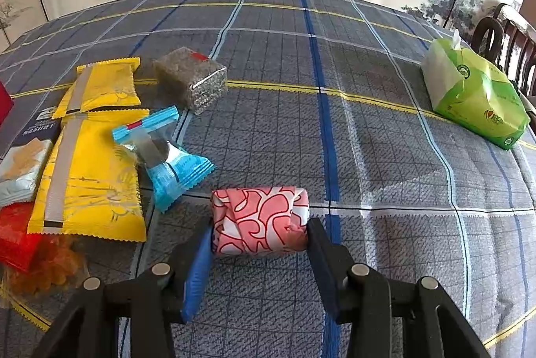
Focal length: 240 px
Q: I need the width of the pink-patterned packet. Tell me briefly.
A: Around 43 millimeters across.
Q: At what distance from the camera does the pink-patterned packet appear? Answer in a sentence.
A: It's 105 millimeters away.
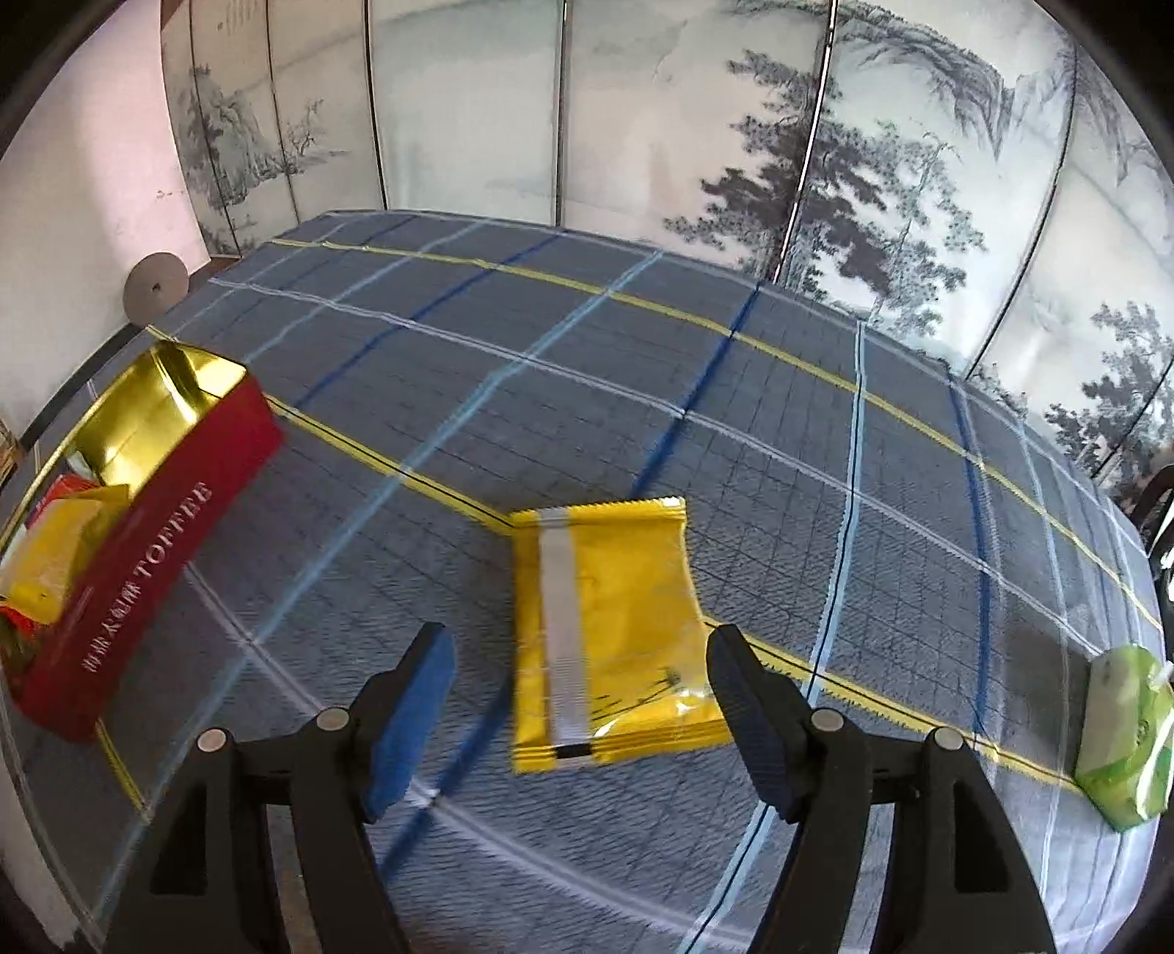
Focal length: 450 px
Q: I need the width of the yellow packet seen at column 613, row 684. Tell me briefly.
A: Around 64 millimeters across.
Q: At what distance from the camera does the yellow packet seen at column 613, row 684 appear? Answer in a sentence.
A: It's 137 millimeters away.
